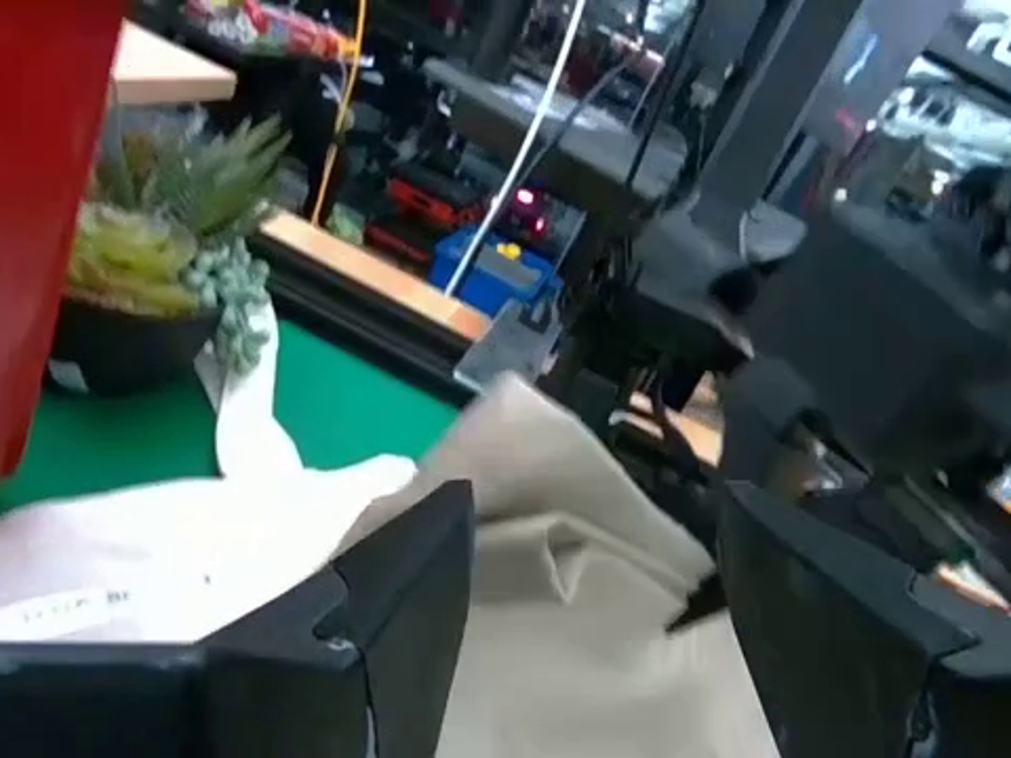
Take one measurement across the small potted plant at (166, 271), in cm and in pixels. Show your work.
True size ≈ 12.1 cm
Edge pixels: (155, 384), (180, 129)
Size in pixels = √((180 − 155)² + (384 − 129)²) = 256 px
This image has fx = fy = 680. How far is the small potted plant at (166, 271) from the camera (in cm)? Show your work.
Depth = focal length × true size ÷ size in pixels = 680 × 12.1 ÷ 256 = 32.1 cm
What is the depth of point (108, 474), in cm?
27.5
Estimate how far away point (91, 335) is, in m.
0.282
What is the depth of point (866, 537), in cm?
17.6
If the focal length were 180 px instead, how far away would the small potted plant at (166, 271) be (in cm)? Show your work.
Depth = focal length × true size ÷ size in pixels = 180 × 12.1 ÷ 256 = 8.5 cm
